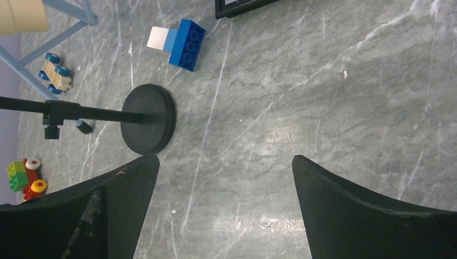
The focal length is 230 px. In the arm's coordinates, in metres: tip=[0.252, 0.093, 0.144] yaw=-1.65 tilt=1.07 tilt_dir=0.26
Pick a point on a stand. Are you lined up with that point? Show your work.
Stand: at (146, 117)
Going straight down, the gripper lands at: (290, 155)
Gap right in the picture: about -0.220 m
Gap up in the picture: about 0.058 m
Picture right, in the arm's axes = (cos(yaw), sin(yaw)) = (cos(-1.65), sin(-1.65)) = (-0.079, -0.997)
Picture up, in the arm's axes = (-sin(yaw), cos(yaw)) = (0.997, -0.079)
Move = gap right * picture right + gap up * picture up = -0.220 * (-0.079, -0.997) + 0.058 * (0.997, -0.079) = (0.075, 0.215) m
Goal = tip + move = (0.252, 0.093) + (0.075, 0.215) = (0.327, 0.308) m
Length of the move = sqrt(0.075^2 + 0.215^2) = 0.228 m
Lined up (within 0.02 m)? 0.228 >= 0.02, so no
